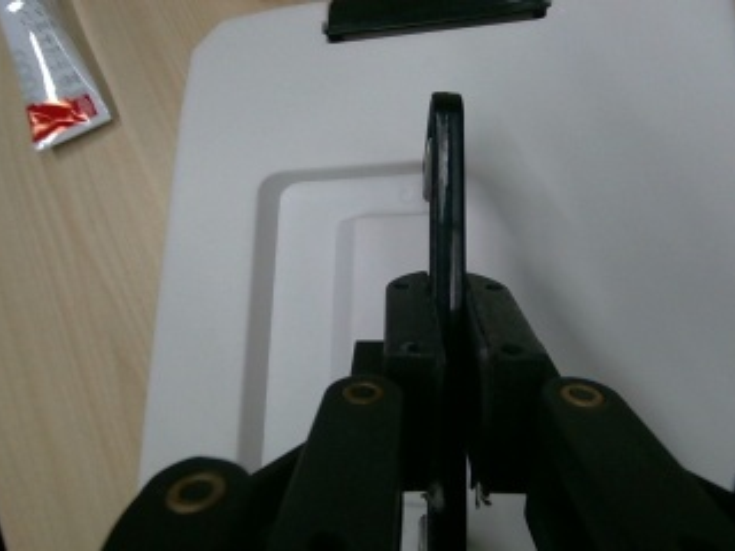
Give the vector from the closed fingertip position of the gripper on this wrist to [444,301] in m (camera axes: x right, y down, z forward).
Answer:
(-0.001, -0.002, -0.024)

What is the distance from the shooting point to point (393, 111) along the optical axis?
0.539 feet

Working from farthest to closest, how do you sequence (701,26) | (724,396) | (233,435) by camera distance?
(701,26), (233,435), (724,396)

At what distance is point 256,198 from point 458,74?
0.257 ft

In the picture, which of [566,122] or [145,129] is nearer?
[566,122]

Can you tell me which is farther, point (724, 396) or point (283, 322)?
point (283, 322)

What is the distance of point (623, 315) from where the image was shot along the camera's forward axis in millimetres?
107

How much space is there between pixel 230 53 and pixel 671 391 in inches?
6.81

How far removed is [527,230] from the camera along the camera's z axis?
12.4 centimetres

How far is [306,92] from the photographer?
172mm

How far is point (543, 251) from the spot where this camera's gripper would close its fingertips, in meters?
0.033

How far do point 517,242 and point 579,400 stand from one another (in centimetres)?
6.5

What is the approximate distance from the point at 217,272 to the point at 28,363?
101 millimetres

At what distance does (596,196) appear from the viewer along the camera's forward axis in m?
0.120

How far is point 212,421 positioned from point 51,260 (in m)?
0.129

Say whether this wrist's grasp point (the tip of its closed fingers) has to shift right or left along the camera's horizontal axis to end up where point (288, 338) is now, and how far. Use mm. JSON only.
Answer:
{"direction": "left", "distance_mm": 36}

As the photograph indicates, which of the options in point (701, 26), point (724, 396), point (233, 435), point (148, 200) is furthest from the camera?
point (148, 200)

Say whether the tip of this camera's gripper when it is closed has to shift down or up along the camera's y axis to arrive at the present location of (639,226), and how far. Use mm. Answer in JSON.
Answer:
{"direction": "up", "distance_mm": 18}

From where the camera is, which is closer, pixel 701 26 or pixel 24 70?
pixel 701 26

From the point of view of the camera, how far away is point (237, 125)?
0.175 meters

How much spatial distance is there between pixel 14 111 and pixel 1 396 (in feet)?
0.409

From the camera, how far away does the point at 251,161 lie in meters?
0.171

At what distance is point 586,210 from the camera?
0.393 ft

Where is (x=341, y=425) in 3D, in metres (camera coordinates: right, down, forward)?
(-0.003, 0.019, 0.064)

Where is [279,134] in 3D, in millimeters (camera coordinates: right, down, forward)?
(-30, -48, 171)

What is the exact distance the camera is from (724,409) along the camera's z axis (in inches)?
3.71

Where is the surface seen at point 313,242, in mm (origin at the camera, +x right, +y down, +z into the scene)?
(-16, -10, 153)
